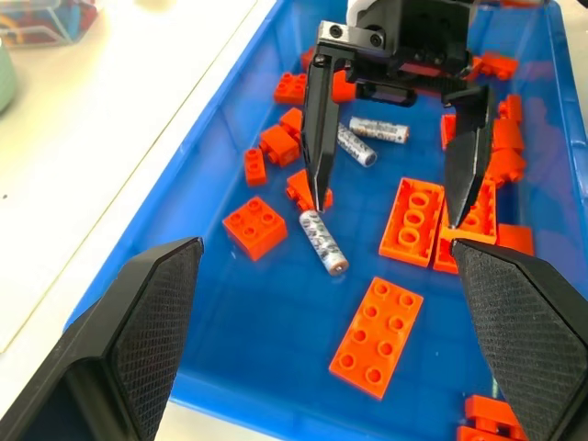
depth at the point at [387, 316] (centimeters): 19
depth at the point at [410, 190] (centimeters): 24
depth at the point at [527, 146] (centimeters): 24
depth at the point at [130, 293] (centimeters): 7
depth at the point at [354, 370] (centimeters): 18
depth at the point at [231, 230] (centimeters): 23
